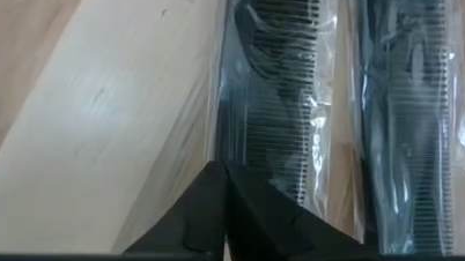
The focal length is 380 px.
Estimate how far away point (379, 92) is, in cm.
11.4
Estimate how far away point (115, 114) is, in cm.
11.1
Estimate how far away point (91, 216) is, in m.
0.109
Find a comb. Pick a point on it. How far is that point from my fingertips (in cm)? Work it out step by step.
Where the fingertips would meet: at (229, 178), depth ≈ 11.0 cm
Comb: at (404, 45), depth ≈ 11.5 cm
Forward = object depth − fingertip depth = 11.5 − 11.0 = 0.5 cm
Right of the fingertips ≈ 5.5 cm
Down from the fingertips ≈ -4.0 cm
Distance = √(forward² + right² + down²) = √(0.5² + 5.5² + (-4.0)²) = 6.8 cm
